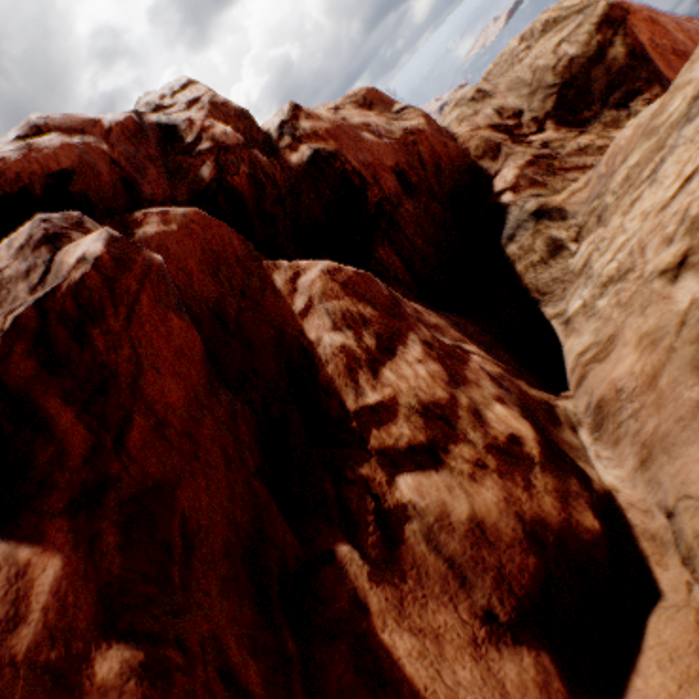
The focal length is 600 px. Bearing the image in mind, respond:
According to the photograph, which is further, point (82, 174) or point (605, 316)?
point (605, 316)

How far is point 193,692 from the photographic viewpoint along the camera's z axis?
4.97 m

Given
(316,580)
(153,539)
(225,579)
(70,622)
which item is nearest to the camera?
(70,622)

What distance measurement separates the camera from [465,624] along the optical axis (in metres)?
6.81

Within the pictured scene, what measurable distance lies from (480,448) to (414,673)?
3209 mm

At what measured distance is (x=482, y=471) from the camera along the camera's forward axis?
26.9 feet

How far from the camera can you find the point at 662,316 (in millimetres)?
9630

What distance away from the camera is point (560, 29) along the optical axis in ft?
78.0

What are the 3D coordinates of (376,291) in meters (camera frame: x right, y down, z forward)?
(0.46, -1.11, 11.32)

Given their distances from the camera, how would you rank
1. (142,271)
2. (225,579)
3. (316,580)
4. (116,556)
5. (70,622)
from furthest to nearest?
1. (142,271)
2. (316,580)
3. (225,579)
4. (116,556)
5. (70,622)

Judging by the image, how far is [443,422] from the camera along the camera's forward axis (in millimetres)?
8845

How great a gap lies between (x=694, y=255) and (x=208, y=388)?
7.38 metres

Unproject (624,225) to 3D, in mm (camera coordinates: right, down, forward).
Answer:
(5087, -2375, 11839)

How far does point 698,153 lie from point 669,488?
559 cm

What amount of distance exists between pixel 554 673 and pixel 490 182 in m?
14.8

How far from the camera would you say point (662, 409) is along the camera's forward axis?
9.07 m

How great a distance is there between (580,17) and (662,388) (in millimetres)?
19635

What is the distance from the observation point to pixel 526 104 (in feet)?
71.4

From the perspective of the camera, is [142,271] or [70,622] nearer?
[70,622]

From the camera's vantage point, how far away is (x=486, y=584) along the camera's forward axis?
23.2 feet

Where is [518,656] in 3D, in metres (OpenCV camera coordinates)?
(1.66, 3.07, 6.52)

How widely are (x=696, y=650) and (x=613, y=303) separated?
6.07m

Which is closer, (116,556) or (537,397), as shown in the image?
(116,556)
